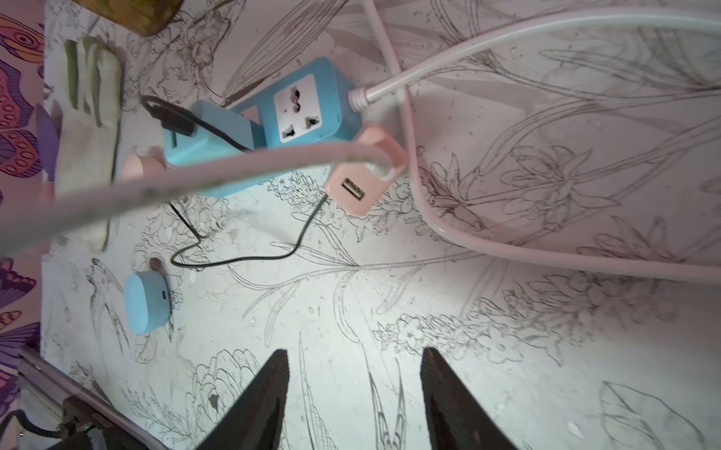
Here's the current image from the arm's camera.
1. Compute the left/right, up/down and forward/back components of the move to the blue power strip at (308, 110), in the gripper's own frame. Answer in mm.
Left 31 mm, up 74 mm, forward 113 mm
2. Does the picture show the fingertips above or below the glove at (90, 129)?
Below
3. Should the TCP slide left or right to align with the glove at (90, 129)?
Left
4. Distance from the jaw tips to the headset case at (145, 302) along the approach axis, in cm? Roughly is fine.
Approximately 13 cm
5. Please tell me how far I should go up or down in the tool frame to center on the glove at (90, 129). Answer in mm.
Up 40 mm
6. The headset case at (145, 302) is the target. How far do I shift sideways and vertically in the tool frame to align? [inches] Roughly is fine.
Left 8 in, down 4 in
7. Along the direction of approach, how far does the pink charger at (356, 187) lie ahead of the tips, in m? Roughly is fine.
Approximately 0.06 m
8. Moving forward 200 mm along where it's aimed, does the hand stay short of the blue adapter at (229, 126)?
No
